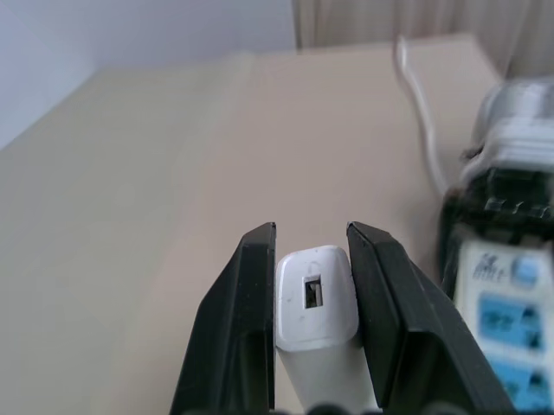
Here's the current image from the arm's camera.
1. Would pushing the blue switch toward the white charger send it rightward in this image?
no
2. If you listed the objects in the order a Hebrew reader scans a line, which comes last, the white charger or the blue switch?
the white charger
